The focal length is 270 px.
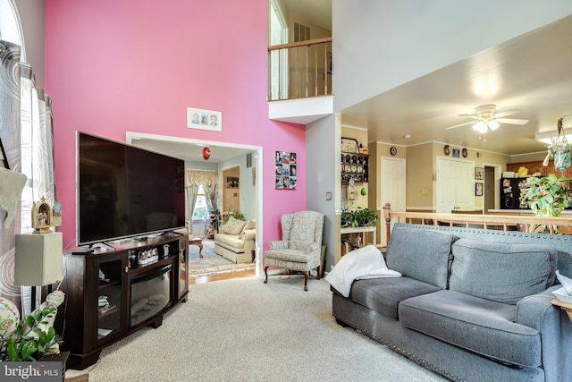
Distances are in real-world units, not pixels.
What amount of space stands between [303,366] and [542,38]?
3279 millimetres

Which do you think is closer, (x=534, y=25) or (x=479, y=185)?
(x=534, y=25)

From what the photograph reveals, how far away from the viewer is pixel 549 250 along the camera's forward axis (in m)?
1.90

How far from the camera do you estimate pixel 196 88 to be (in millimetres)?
4039

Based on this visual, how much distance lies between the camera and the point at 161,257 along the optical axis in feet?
9.29

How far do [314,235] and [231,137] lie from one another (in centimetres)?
203

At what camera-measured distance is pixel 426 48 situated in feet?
9.65

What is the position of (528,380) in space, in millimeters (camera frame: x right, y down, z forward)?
(1311, 1024, 1475)

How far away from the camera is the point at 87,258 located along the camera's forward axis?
6.56 ft

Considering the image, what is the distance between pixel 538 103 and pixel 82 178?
5.57 metres

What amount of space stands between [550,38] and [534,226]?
165cm

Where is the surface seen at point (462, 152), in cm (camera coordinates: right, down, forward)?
(445, -97, 688)

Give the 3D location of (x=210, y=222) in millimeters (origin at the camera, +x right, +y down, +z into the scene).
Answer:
(-2545, 1054, 9195)

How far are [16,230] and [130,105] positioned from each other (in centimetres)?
218

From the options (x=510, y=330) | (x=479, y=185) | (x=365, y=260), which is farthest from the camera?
(x=479, y=185)

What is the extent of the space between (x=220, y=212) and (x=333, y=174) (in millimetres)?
5408

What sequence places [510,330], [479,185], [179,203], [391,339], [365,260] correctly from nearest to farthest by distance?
[510,330] < [391,339] < [365,260] < [179,203] < [479,185]

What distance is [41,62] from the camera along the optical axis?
3025 millimetres

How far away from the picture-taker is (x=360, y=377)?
1872 millimetres

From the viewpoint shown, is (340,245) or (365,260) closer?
(365,260)

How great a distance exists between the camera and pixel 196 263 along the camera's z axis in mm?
5359

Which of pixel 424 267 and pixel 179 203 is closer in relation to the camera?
pixel 424 267

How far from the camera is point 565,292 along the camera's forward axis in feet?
5.14
